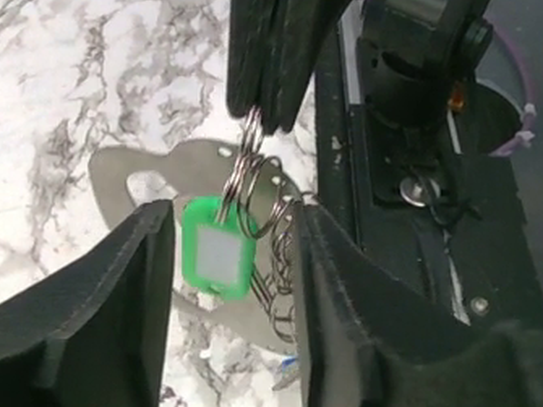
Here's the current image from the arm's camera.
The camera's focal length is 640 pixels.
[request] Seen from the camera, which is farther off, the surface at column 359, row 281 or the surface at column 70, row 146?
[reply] the surface at column 70, row 146
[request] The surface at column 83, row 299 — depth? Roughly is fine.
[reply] 9 cm
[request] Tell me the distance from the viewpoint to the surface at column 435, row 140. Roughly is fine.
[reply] 52 cm
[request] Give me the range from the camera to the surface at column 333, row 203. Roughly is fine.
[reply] 49 cm
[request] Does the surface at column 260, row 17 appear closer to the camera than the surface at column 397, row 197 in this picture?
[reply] yes
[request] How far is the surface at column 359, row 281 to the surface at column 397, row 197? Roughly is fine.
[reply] 40 cm
